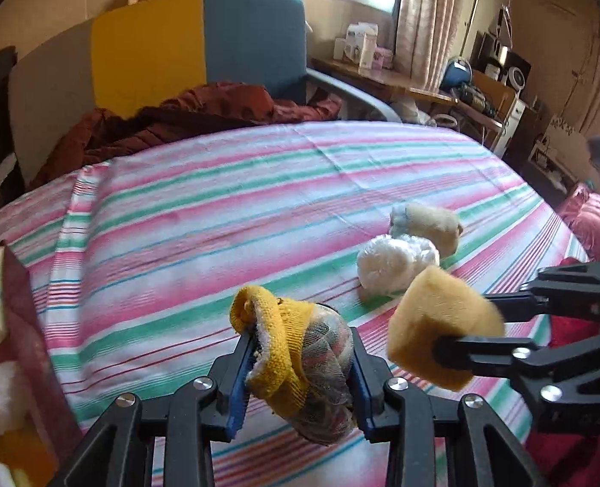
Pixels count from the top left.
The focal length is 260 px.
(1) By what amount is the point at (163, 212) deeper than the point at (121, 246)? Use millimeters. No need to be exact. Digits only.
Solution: 36
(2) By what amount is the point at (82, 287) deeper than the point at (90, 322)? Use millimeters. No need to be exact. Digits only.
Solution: 23
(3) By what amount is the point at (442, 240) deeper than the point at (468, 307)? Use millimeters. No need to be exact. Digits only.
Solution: 101
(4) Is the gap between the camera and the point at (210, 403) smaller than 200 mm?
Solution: yes
